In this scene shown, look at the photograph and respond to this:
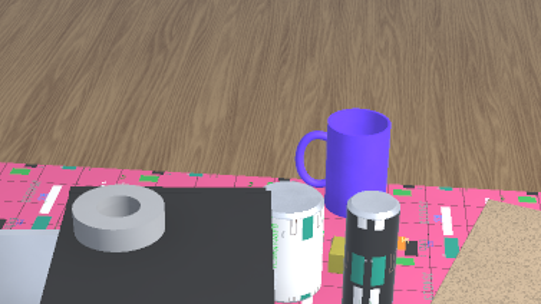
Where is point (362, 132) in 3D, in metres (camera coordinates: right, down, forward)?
(0.111, -0.024, 1.352)

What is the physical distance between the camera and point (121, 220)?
827mm

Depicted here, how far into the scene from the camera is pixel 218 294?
0.777 meters

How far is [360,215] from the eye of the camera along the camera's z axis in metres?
1.081

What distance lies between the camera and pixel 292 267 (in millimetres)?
1148

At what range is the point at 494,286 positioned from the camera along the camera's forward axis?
105.6cm

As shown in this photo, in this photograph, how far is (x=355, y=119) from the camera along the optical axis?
134.5 centimetres

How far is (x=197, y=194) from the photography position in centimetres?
89.9

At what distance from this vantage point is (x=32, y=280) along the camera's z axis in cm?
92.0

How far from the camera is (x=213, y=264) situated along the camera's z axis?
0.810 metres
